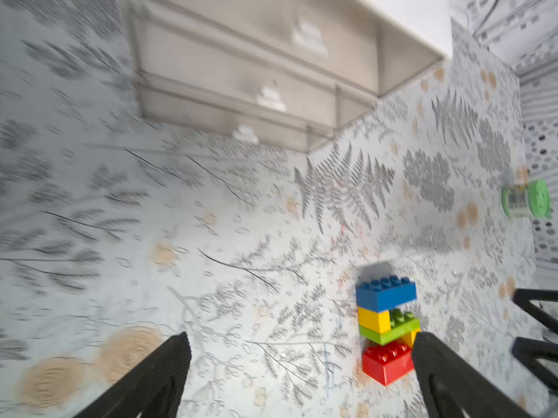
**Question:** The surface at (538,257) is how far from the camera, in millimetres? Return JSON.
**Answer:** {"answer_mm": 535}

**Question:** does the surface at (77,384) sit closer to the lens than the surface at (478,114) does
Return JSON.
**Answer:** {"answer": true}

**Question:** How far does the camera sit from the surface at (527,118), in millimetres? Return JSON.
**Answer:** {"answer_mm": 573}

**Question:** Estimate, in the real 3D scene, the distance from the surface at (43,65) to the surface at (550,161). I need it in millimetres. Return JSON.
**Answer:** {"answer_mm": 900}

**Question:** Work out whether the surface at (43,65) or the surface at (221,62) is the more distant one. Return JSON.
**Answer:** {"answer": "surface at (43,65)"}

